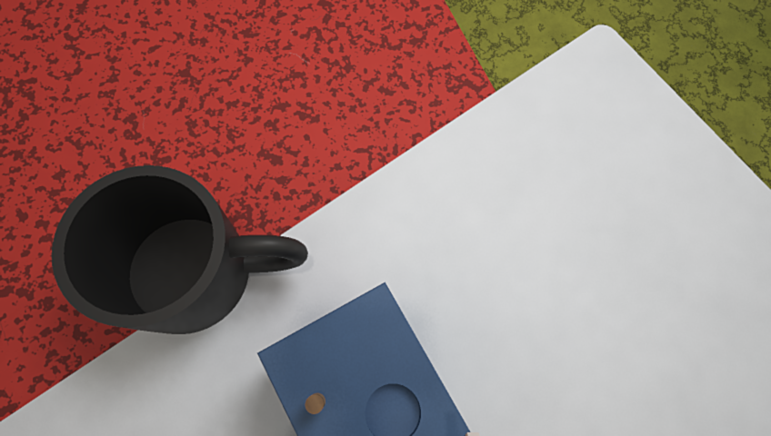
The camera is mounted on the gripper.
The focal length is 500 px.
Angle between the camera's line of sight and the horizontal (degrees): 72
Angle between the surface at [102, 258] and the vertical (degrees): 2
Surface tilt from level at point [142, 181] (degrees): 89
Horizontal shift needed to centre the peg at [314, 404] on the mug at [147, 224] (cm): 10
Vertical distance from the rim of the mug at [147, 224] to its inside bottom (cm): 6
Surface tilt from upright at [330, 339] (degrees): 90
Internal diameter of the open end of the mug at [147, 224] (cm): 6
